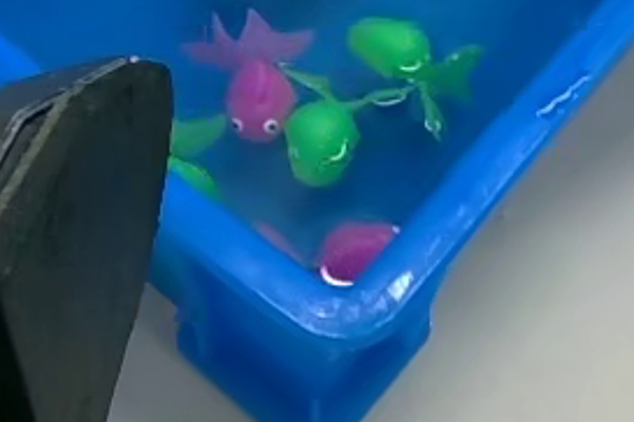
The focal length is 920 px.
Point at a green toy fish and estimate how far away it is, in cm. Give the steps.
Location: (391, 45)
Endpoints: (387, 18), (466, 102)
Size in the image = √((466 − 387)² + (102 − 18)²) = 115 px
True size ≈ 3.2 cm
Depth = focal length × true size / size in the image = 920 × 3.2 / 115 = 25.6 cm
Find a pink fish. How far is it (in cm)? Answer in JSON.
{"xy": [354, 242], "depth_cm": 22.0}
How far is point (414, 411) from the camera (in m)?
0.215
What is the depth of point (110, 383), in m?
0.080
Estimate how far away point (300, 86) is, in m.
0.245
